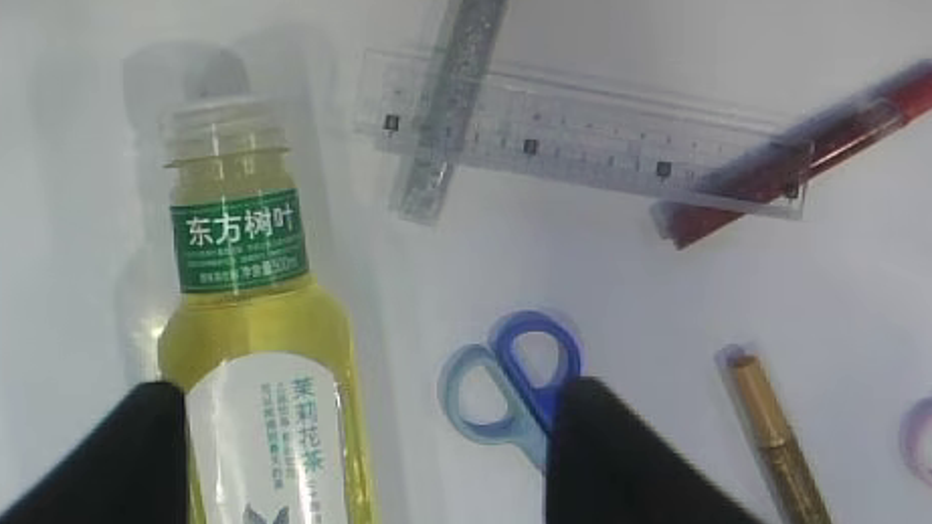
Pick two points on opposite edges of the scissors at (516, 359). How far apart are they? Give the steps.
Physical span ~ 5.0 cm
Opposite edges: (485, 443), (534, 312)
Apparent span = sqrt((534 - 485)**2 + (443 - 312)**2) = 140 px
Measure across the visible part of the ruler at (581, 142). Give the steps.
Physical span ~ 3.8 cm
Opposite edges: (574, 183), (592, 79)
Apparent span = sqrt((592 - 574)**2 + (183 - 79)**2) = 106 px
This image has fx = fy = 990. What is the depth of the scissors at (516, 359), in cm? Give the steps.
Distance from the camera = focal length * physical span / apparent span = 990 * 5.0 / 140 = 35.4 cm
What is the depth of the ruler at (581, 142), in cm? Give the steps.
Distance from the camera = focal length * physical span / apparent span = 990 * 3.8 / 106 = 35.5 cm
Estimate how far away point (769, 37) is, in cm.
37.3
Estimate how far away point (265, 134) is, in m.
0.300
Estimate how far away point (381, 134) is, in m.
0.351
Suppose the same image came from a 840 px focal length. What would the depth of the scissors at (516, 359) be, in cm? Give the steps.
Distance from the camera = focal length * physical span / apparent span = 840 * 5.0 / 140 = 30.0 cm
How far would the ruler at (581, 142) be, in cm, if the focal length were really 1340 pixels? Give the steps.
Distance from the camera = focal length * physical span / apparent span = 1340 * 3.8 / 106 = 48.0 cm
